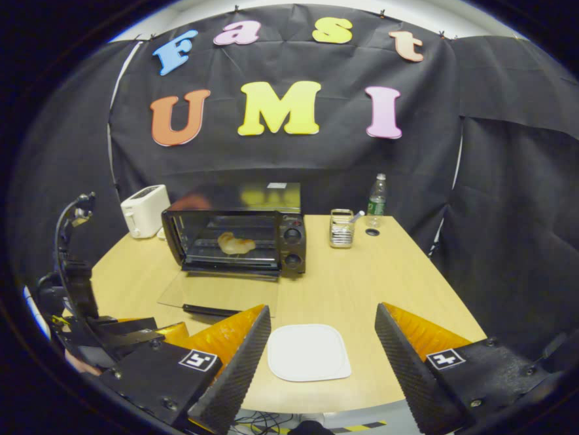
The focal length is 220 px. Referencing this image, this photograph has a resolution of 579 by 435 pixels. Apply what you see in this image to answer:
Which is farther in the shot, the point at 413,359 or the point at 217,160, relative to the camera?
the point at 217,160

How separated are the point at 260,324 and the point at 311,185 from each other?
2.890 ft

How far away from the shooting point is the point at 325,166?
920mm

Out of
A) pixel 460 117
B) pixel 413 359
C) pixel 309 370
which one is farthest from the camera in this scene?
pixel 460 117

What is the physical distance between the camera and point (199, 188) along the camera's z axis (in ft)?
2.073

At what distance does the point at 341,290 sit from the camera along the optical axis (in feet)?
1.486

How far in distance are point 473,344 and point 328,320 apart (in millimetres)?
360

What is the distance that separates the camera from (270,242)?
57.1cm

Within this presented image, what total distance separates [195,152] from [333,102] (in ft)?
2.201

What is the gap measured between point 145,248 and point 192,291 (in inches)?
13.85

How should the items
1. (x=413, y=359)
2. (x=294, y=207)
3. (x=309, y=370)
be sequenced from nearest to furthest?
(x=413, y=359) → (x=309, y=370) → (x=294, y=207)

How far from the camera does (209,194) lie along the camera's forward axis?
566 mm

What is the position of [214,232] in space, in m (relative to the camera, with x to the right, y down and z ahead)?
(-0.236, 0.051, 0.626)

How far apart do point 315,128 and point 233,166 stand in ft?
1.349

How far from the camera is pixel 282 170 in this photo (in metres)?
0.934

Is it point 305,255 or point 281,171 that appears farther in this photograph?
point 281,171

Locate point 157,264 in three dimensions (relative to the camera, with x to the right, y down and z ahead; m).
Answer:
(-0.421, 0.156, 0.551)

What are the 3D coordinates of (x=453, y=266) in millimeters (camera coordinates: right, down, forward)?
(876, 295, 857)

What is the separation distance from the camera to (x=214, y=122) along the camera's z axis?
0.832 metres

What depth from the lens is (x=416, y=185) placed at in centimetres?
91.8

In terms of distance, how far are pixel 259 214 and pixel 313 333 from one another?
0.294 metres

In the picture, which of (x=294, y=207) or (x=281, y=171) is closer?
(x=294, y=207)

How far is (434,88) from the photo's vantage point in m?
0.696
